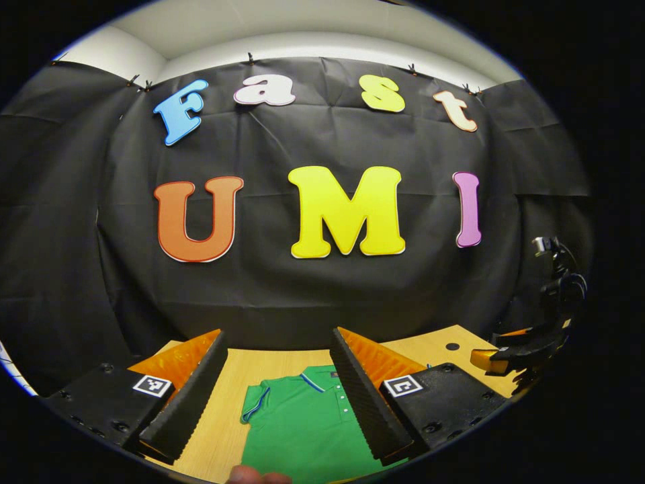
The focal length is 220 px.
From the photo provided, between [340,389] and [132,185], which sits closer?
[340,389]

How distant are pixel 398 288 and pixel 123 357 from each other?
98.1 centimetres

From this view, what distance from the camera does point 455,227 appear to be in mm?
619

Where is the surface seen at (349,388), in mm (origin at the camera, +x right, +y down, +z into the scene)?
(19, 91, 93)

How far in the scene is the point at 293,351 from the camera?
57.6 cm

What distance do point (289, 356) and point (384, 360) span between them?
55.6 cm

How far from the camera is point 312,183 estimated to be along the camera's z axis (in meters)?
0.578

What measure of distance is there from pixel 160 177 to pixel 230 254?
0.396m

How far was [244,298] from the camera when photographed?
55.4 centimetres

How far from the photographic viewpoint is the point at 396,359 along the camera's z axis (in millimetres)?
99

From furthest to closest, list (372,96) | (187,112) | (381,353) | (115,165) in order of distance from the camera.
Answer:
(372,96) → (187,112) → (115,165) → (381,353)

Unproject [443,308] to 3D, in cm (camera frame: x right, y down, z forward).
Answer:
(44.5, 26.2, 65.1)

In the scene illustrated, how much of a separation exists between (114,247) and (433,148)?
1143 millimetres

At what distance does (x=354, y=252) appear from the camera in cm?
59.9

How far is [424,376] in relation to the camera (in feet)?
0.229

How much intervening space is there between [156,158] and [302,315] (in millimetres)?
764

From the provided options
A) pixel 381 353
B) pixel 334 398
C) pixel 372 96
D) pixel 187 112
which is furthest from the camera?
pixel 372 96

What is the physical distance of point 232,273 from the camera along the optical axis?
54.8 cm

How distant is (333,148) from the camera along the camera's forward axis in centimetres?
60.1

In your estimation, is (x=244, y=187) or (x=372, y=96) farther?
(x=372, y=96)

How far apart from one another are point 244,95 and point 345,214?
0.621 metres

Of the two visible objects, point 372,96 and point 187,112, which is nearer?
point 187,112

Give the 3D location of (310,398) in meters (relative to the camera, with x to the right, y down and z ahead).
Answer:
(-0.005, 0.391, 0.354)
